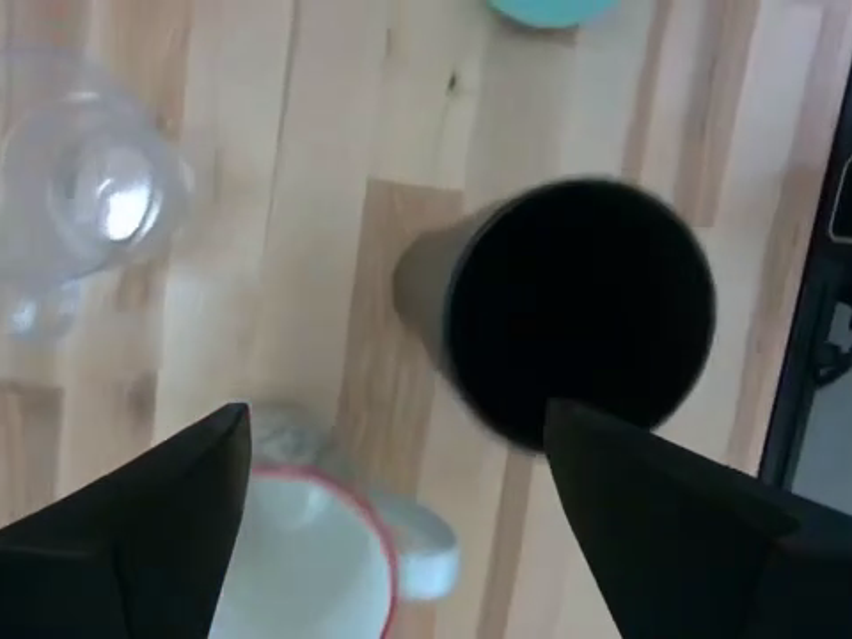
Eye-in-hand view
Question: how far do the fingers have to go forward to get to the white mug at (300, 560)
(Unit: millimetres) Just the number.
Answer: 49

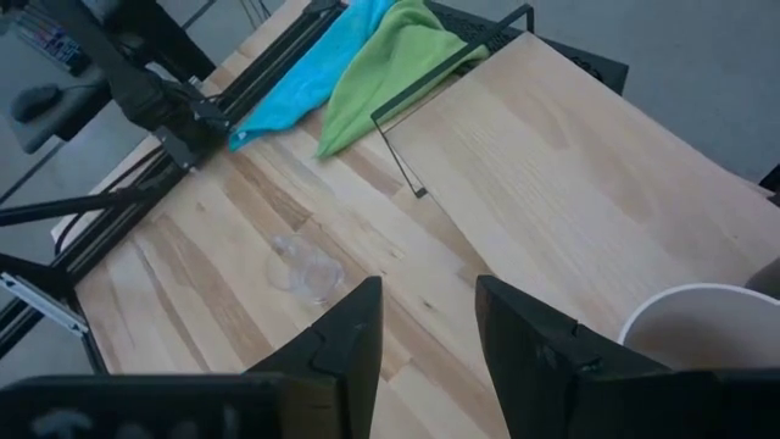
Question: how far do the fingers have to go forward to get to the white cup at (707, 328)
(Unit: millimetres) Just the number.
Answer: 73

